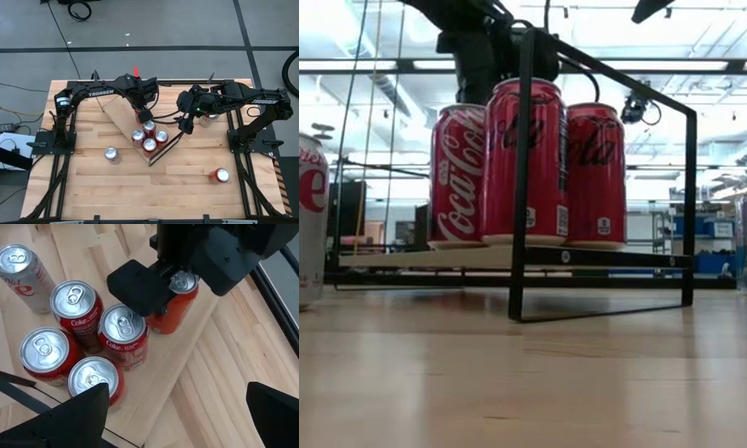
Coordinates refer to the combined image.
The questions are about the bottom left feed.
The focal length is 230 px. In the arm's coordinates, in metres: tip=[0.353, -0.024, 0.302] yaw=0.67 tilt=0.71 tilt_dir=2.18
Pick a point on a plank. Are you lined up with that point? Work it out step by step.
Plank: at (183, 341)
Spot straight below the gripper: (155, 422)
Gap right in the image ≈ 0.047 m
Gap up in the image ≈ 0.138 m
Image right, in the arm's axes = (cos(yaw), sin(yaw)) = (cos(0.67), sin(0.67)) = (0.784, 0.621)
Image up, in the arm's axes = (-sin(yaw), cos(yaw)) = (-0.621, 0.784)
Move = gap right × image right + gap up × image up = 0.047 × (0.784, 0.621) + 0.138 × (-0.621, 0.784) = (-0.049, 0.137) m
Target = tip + move = (0.353, -0.024) + (-0.049, 0.137) = (0.304, 0.113) m
Distance to move = √((-0.049)² + 0.137²) = 0.145 m
Lined up (within 0.02 m)? 0.145 ≥ 0.02, so no
